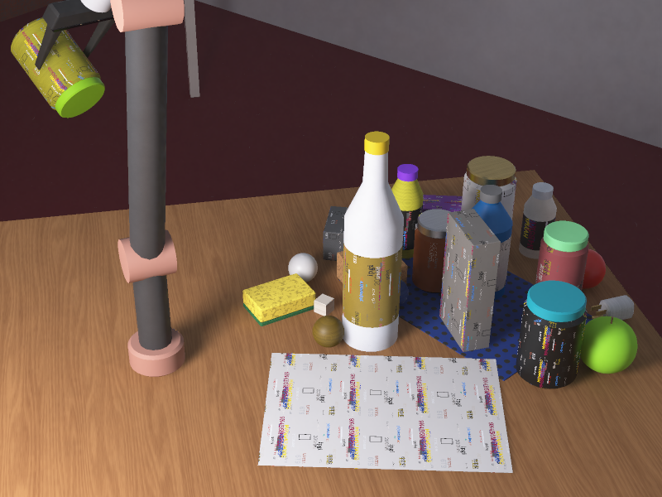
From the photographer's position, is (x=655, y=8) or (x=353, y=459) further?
(x=655, y=8)

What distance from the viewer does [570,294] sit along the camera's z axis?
1359 millimetres

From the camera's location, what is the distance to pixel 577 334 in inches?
53.10

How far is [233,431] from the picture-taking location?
52.11 inches

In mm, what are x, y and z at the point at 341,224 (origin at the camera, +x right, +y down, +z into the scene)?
(15, -35, 1631)

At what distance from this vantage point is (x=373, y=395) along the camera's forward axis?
138.0 centimetres

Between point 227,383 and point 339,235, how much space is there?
322 mm

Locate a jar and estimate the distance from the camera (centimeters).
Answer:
[551, 335], 134.1 centimeters

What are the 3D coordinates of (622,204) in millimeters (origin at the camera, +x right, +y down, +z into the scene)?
(951, -144, 3555)

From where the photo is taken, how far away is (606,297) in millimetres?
1567

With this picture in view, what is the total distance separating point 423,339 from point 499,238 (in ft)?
0.571

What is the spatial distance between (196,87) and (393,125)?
0.779m

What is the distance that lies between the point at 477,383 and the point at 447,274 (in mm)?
157

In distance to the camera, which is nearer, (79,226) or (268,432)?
(268,432)

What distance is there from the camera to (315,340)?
1.453m

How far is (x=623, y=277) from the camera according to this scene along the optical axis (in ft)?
10.506

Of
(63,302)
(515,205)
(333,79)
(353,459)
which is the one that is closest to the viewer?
(353,459)

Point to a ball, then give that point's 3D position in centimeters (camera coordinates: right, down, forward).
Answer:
(328, 331), at (-0.4, 11.0, 143.7)

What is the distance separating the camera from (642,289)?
3.150 meters
